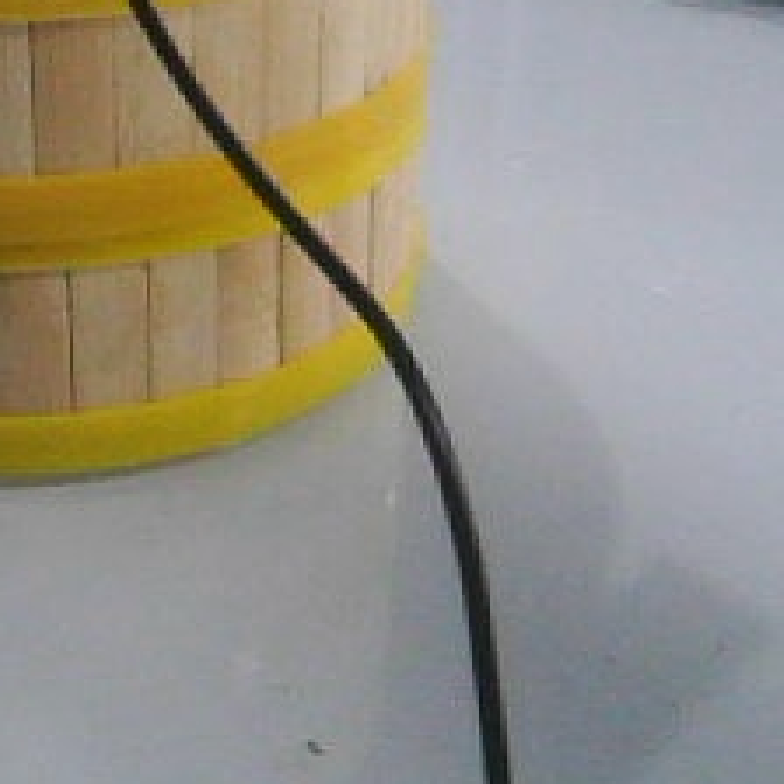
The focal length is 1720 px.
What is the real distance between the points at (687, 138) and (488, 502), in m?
0.232
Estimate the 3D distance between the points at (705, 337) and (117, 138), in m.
0.190
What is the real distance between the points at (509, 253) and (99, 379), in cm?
16.8
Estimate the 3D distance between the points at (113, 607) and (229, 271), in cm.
8.0
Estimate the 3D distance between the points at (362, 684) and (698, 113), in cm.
32.3
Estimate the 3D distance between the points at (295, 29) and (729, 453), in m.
0.150
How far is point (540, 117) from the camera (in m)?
0.605
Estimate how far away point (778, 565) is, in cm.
37.6
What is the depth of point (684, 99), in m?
0.616
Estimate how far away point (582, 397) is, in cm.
43.8
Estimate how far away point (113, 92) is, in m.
0.368
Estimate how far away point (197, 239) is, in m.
0.387
